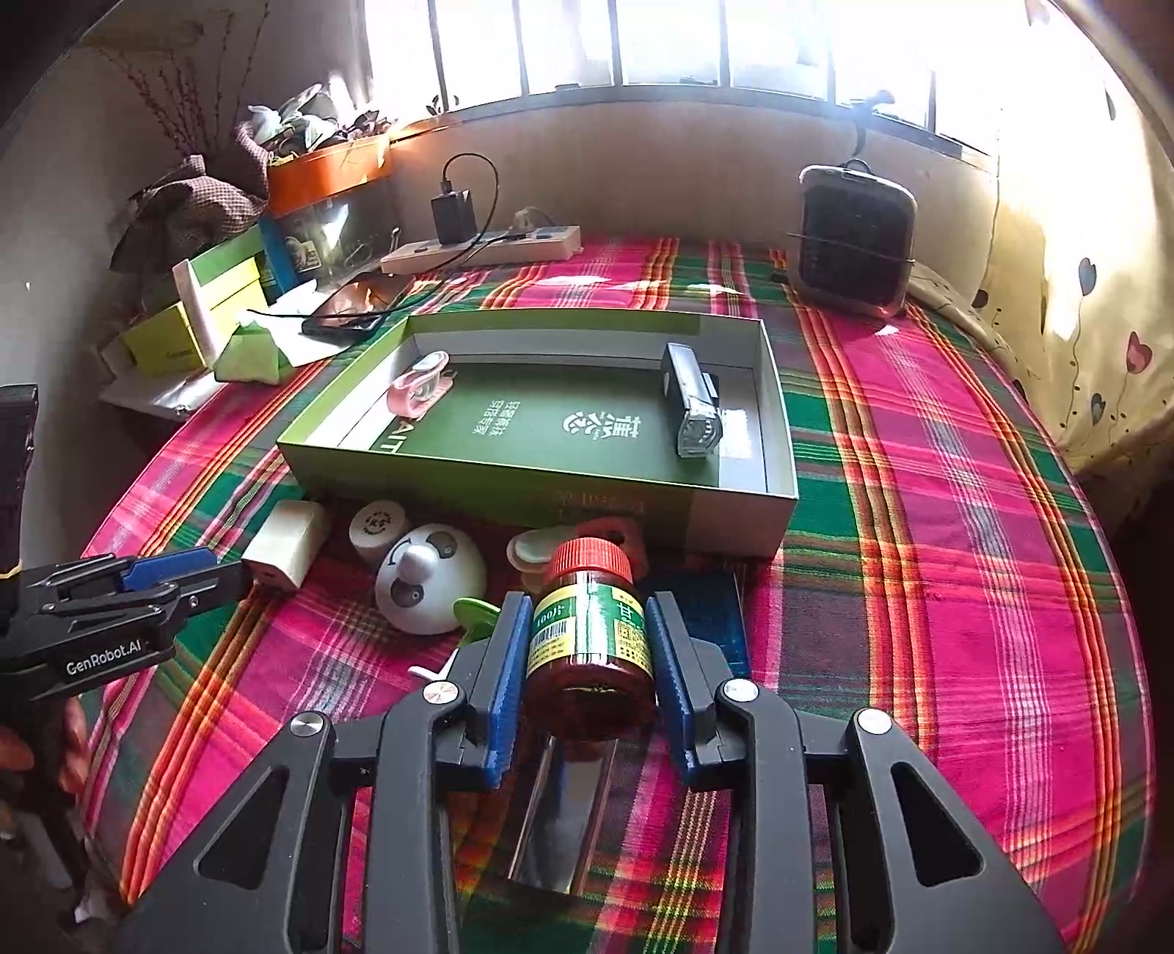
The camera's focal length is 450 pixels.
- If this were one lens of a stereo pair, which would show the larger disparity between left and right images: the shiny flat strip or the pink clip?
- the shiny flat strip
- Which direction would be a mistaken instruction for sliding from the black torch over to the pink clip in this image, left or right?
- right
- Suppose we store range-from-camera for the shiny flat strip and the pink clip. Which gets the minimum of the two ranges, the shiny flat strip or the pink clip?
- the shiny flat strip
- Scanning this photo from top to bottom, which do you reach first, the brown pill bottle located at [591, 646] or the black torch?
- the black torch
- If the image's left-right axis were reversed, which side of the black torch would the pink clip be on: left or right?
- right
